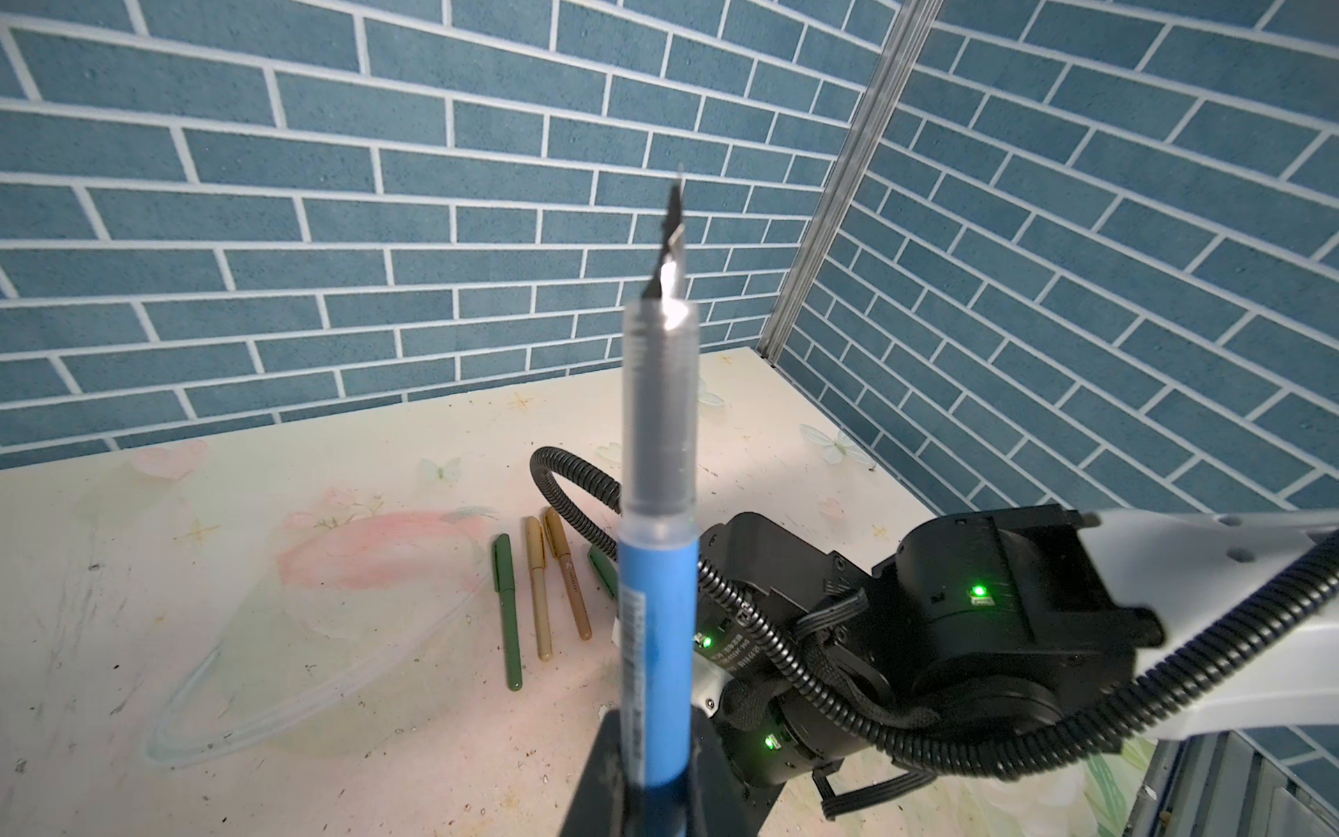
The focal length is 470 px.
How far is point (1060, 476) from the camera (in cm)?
60.4
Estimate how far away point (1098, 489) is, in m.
0.58
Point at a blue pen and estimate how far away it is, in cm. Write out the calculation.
Location: (657, 527)
Edges: (622, 486), (695, 488)
Size in the image = √((695 - 622)² + (488 - 486)²) = 73 px
Physical size ≈ 1.0 cm
Distance = focal length · physical size / size in the image = 470 · 1.0 / 73 = 6.4 cm
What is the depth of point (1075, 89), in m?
0.52
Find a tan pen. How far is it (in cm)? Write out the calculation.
Location: (532, 524)
Edges: (531, 517), (547, 660)
Size in the image = √((547 - 531)² + (660 - 517)²) = 144 px
Physical size ≈ 13.3 cm
Distance = focal length · physical size / size in the image = 470 · 13.3 / 144 = 43.4 cm
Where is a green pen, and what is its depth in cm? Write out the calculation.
Location: (504, 582)
Edges: (500, 535), (514, 689)
Size in the image = √((514 - 500)² + (689 - 535)²) = 155 px
Physical size ≈ 13.5 cm
Distance = focal length · physical size / size in the image = 470 · 13.5 / 155 = 40.9 cm
